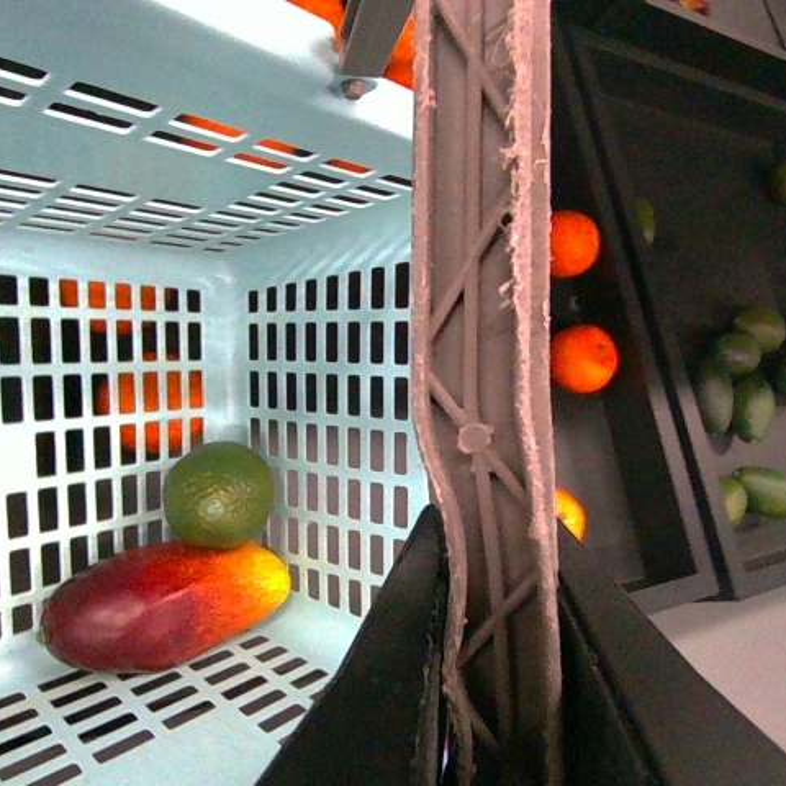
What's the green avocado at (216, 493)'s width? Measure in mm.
Approximately 55 millimeters.
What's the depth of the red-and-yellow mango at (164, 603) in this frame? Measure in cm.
Maybe 30.2 centimeters.
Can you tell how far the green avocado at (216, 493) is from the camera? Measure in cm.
Estimated at 32.6 centimeters.
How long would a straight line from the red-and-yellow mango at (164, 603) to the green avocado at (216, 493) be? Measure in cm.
I get 5.6 centimeters.
